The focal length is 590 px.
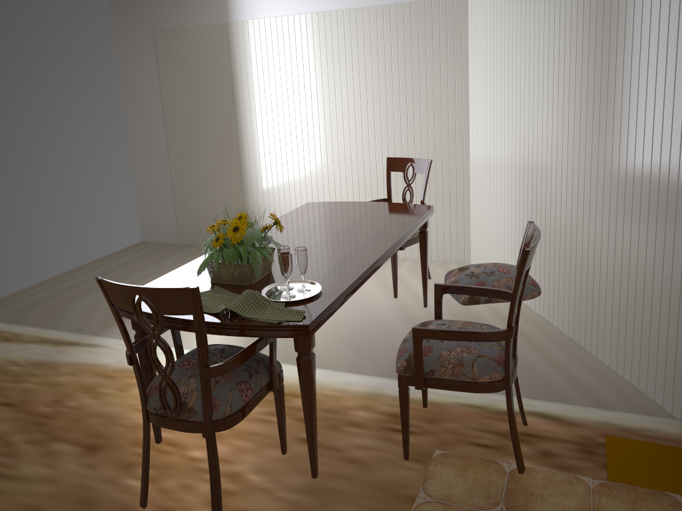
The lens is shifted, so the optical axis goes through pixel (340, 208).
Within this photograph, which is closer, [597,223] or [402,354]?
[402,354]

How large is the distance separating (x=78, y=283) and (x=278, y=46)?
245 centimetres

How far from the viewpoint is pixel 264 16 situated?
4730mm

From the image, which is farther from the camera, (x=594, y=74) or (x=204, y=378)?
(x=594, y=74)

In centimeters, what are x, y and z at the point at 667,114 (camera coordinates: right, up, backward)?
(129, 37, -233)

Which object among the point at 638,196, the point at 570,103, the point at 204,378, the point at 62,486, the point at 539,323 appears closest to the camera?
the point at 204,378

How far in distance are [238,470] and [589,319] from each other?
73.6 inches

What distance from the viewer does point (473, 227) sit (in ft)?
14.5

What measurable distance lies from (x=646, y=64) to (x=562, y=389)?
1.47m

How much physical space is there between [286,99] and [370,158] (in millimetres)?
853

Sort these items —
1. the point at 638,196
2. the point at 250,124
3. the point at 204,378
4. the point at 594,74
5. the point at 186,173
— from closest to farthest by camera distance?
the point at 204,378, the point at 638,196, the point at 594,74, the point at 250,124, the point at 186,173

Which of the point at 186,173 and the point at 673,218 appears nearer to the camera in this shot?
the point at 673,218

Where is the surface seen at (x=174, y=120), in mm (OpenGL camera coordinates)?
(-1487, 785, -5269)

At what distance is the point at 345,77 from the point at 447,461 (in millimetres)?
3091

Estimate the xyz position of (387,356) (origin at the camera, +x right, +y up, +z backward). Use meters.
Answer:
(0.24, -0.78, -3.11)

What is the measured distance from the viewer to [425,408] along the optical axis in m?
2.61

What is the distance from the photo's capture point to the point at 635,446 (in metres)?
2.25

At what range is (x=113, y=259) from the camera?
17.1ft

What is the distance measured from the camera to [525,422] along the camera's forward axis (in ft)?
6.87

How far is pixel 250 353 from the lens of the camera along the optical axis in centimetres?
173

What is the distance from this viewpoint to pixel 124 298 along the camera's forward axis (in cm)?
161

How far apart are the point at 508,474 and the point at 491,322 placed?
1.37 meters

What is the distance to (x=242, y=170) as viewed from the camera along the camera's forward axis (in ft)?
16.8
